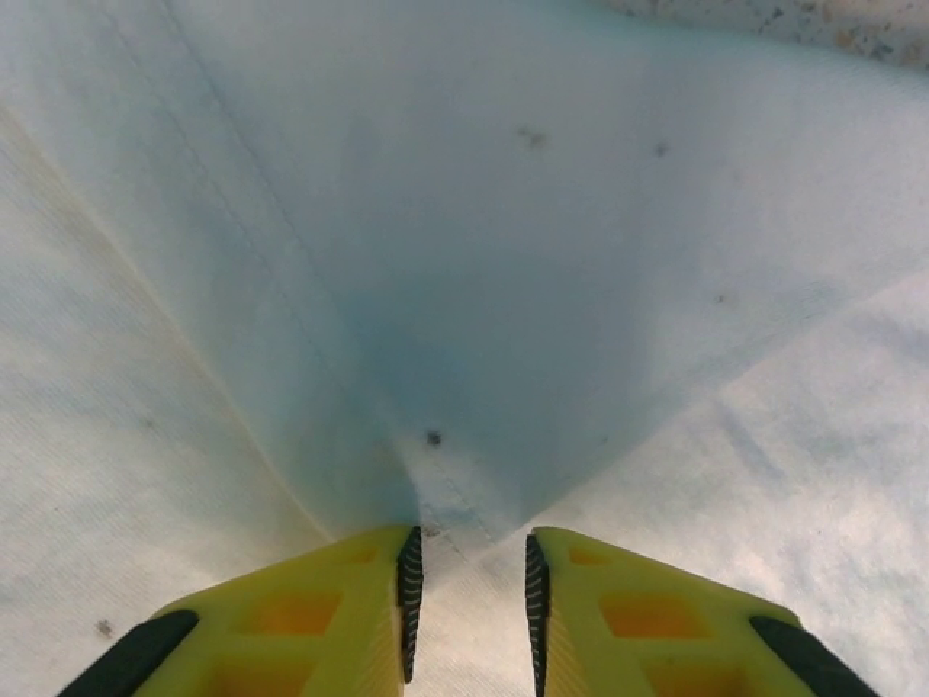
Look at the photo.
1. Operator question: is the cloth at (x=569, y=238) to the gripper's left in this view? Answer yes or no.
no
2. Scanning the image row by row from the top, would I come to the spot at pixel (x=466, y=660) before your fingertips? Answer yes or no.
no
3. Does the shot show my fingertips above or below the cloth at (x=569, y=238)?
below
